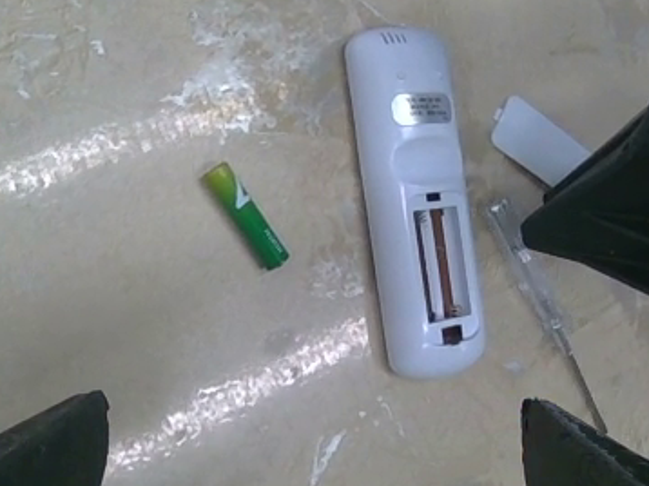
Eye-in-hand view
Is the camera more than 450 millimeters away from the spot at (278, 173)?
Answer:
no
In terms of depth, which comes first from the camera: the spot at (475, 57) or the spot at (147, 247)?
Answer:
the spot at (147, 247)
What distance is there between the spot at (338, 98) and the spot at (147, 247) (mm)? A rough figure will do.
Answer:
98 millimeters
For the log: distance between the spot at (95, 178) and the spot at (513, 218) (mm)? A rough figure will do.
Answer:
185 millimeters
